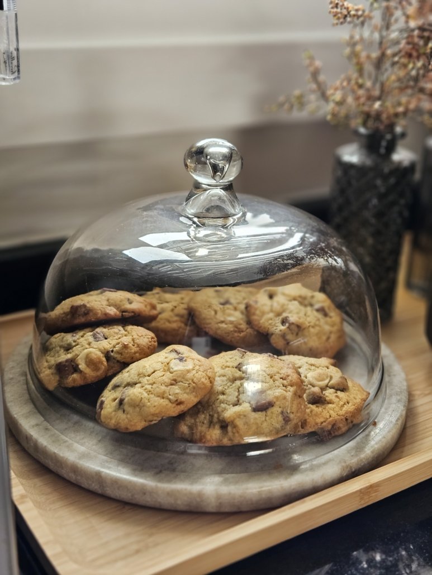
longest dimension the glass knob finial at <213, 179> Approx. 0.056 m.
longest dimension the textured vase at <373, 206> Approx. 0.168 m.
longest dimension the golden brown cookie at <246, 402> Approx. 0.088 m.
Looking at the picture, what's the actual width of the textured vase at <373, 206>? Approx. 0.071 m.
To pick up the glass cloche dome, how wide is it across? Approx. 0.238 m.
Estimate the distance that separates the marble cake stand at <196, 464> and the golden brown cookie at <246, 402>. Approx. 0.051 m.
